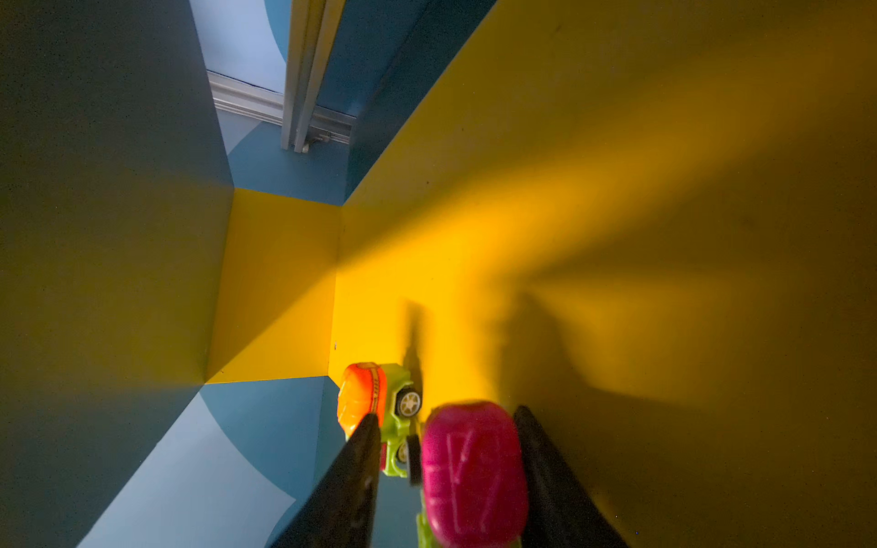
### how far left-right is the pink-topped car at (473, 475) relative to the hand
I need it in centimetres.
0.8 to the right

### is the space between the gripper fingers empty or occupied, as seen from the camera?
occupied, pink-topped toy there

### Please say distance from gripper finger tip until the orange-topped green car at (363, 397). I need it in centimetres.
6.2

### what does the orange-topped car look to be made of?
It looks like it's made of plastic.

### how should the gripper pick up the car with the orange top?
gently by the body, avoiding the wheels

